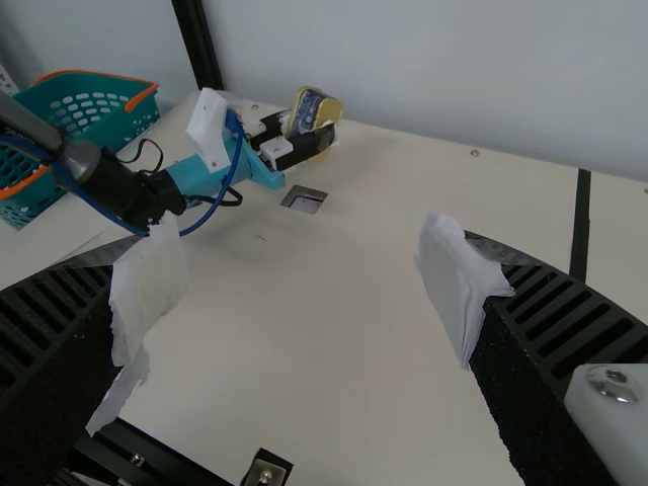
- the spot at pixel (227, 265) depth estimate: 56 centimetres
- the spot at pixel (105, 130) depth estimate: 72 centimetres
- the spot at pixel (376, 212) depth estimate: 60 centimetres
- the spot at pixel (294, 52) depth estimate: 76 centimetres
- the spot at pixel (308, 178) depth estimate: 66 centimetres
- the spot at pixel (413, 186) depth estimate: 63 centimetres
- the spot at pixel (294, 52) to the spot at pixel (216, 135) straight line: 39 centimetres
